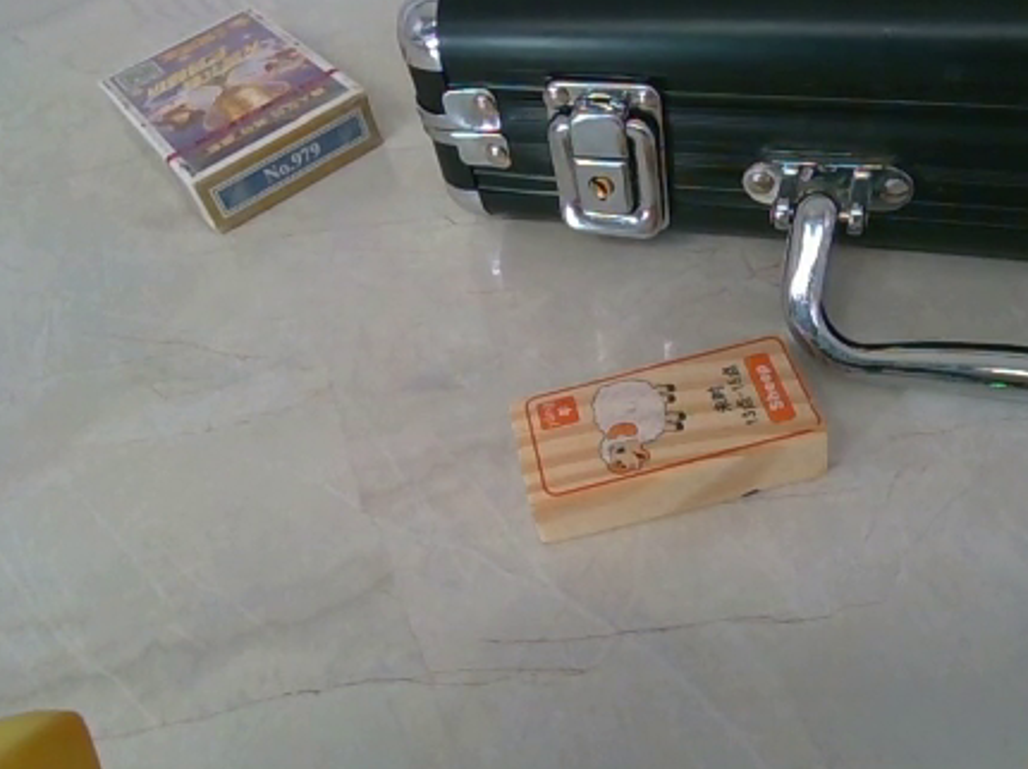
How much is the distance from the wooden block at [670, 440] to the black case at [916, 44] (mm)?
92 mm.

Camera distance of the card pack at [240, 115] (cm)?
28.6 cm.

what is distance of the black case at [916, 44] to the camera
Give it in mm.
183 mm.

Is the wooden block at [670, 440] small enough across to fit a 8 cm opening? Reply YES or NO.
YES.

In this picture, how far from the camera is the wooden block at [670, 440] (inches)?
7.4 in.

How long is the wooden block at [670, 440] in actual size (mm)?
59 mm.

